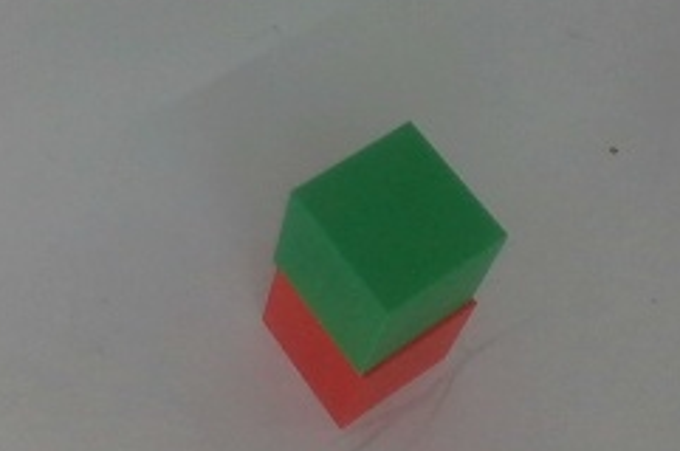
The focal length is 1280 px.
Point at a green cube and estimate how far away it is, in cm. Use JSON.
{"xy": [390, 232], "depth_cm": 39.9}
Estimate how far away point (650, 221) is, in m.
0.553
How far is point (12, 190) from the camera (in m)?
0.535
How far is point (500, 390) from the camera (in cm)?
49.5
